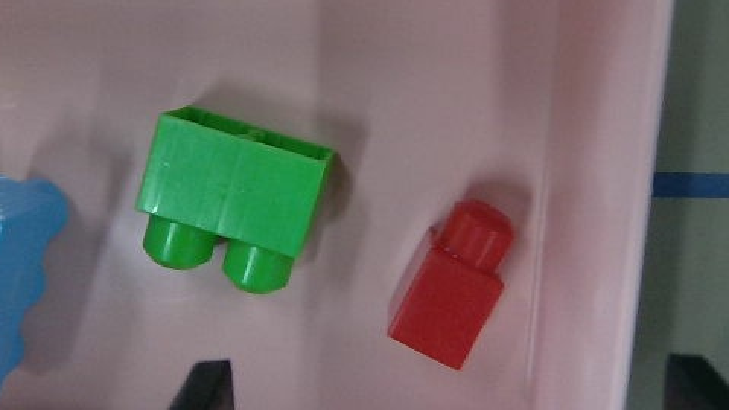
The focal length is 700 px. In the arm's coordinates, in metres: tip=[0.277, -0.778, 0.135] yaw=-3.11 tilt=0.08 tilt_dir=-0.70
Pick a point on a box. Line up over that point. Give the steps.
Box: at (442, 11)
Spot straight below the gripper: (443, 265)
Gap right in the image: about 0.001 m
Gap up in the image: about 0.096 m
Image right, in the arm's axes = (cos(yaw), sin(yaw)) = (cos(-3.11), sin(-3.11)) = (-1.000, -0.032)
Image up, in the arm's axes = (-sin(yaw), cos(yaw)) = (0.032, -1.000)
Move = gap right * image right + gap up * image up = 0.001 * (-1.000, -0.032) + 0.096 * (0.032, -1.000) = (0.002, -0.096) m
New position = tip + move = (0.277, -0.778) + (0.002, -0.096) = (0.279, -0.874) m
Length of the move = sqrt(0.002^2 + (-0.096)^2) = 0.096 m
Lined up to begin with (within 0.02 m)? 0.096 >= 0.02, so no
